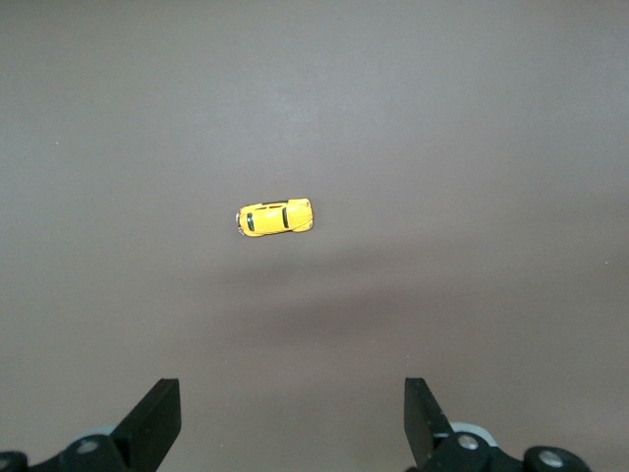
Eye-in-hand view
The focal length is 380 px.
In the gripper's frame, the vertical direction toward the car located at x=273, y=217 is up.
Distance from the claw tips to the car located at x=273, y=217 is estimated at 39 cm.
